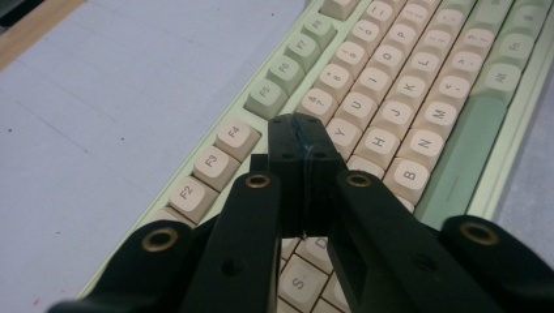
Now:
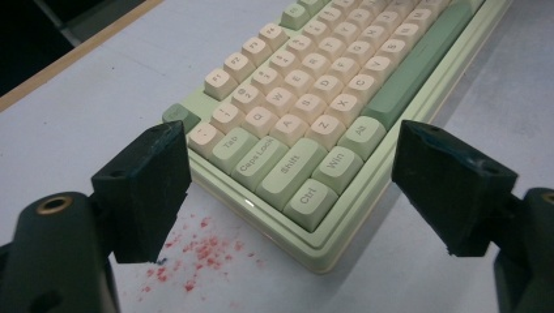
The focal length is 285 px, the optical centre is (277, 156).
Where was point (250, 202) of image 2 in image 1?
out of view
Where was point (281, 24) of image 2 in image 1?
[248, 106]
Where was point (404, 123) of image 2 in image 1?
on the gripper
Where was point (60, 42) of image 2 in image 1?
out of view
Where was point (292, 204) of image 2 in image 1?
out of view
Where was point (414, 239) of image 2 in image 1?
out of view
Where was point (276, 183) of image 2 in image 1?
out of view
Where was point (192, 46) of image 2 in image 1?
[124, 100]
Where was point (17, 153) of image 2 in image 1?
out of view
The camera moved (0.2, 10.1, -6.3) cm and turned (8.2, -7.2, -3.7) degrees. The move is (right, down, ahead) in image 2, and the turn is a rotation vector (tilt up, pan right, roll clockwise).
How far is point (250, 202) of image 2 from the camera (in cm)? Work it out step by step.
Same point in image 1: out of view, so can't triangulate
Depth ≈ 14.6 cm
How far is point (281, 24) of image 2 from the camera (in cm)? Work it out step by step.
Same point in image 1: (248, 106)
Lens distortion: small
Corrected for the turn = (248, 106) rotated by (-8.2, 7.2, 3.7) degrees = (286, 147)
Parallax in y = 147 - 24 = 123 px
Pixels from centre = 147 - 156 = -9 px
Depth = (focal length · move down - pixels from centre · move ahead) / parallax = (285 · 10.1 - (-9) · (-6.3)) / 123 = (2878.5 - 56.7) / 123 = 2821.8 / 123 = 22.9 cm
